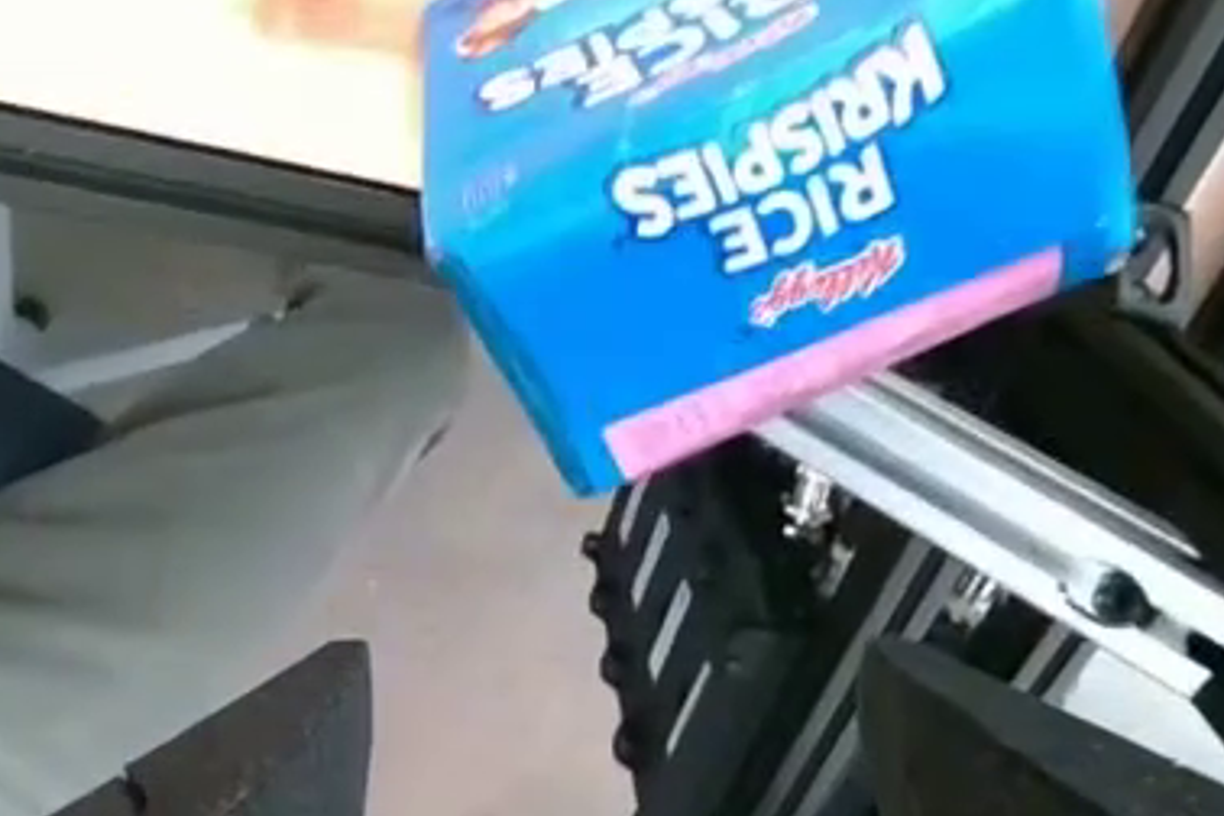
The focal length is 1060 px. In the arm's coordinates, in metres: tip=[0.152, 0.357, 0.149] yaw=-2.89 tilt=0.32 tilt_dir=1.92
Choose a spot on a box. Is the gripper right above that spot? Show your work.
Box: pixel (772, 157)
Going straight down, the gripper lands at: (602, 515)
Offset right in the image: about 0.015 m
Offset up in the image: about 0.045 m
Image right, in the arm's axes = (cos(yaw), sin(yaw)) = (cos(-2.89), sin(-2.89)) = (-0.969, -0.249)
Image up, in the arm's axes = (-sin(yaw), cos(yaw)) = (0.249, -0.969)
Move = offset right * image right + offset up * image up = 0.015 * (-0.969, -0.249) + 0.045 * (0.249, -0.969) = (-0.003, -0.047) m
Target = tip + move = (0.152, 0.357) + (-0.003, -0.047) = (0.149, 0.310) m
Distance to move = sqrt((-0.003)^2 + (-0.047)^2) = 0.047 m
Lined up (within 0.02 m)? 0.047 >= 0.02, so no
